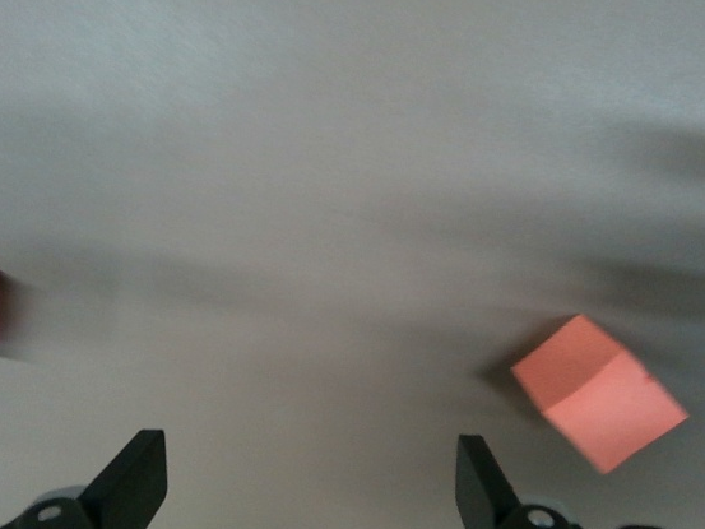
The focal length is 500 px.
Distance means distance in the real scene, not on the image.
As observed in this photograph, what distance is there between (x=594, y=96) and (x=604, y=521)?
0.315 m

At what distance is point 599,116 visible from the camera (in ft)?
0.991

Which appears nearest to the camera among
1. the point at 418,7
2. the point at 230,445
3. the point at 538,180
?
the point at 418,7

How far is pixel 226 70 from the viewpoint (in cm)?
29.8

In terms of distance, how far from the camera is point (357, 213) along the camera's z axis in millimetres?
320

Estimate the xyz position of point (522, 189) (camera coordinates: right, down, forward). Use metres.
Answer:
(0.107, -0.047, 0.314)

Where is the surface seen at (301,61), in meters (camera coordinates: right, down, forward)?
(-0.031, -0.121, 0.297)

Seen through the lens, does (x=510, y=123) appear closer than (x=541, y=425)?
Yes

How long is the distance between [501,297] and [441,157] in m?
0.102

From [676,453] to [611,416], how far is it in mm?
122

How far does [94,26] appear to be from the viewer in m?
0.293

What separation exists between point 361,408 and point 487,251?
0.143 metres

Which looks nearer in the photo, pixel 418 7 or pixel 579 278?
pixel 418 7

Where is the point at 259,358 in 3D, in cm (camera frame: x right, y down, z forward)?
(-6.6, 6.7, 34.7)

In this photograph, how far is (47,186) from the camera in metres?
0.318

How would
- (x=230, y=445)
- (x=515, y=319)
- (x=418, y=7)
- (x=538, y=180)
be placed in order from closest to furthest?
1. (x=418, y=7)
2. (x=538, y=180)
3. (x=515, y=319)
4. (x=230, y=445)

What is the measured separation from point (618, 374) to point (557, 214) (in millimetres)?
103

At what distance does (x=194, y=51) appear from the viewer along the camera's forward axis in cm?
29.6

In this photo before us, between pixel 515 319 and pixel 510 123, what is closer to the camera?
pixel 510 123

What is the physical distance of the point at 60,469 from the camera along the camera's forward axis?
375 mm

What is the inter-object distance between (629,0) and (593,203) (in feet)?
0.380

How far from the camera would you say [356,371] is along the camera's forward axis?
1.144 feet

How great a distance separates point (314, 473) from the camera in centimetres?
37.1
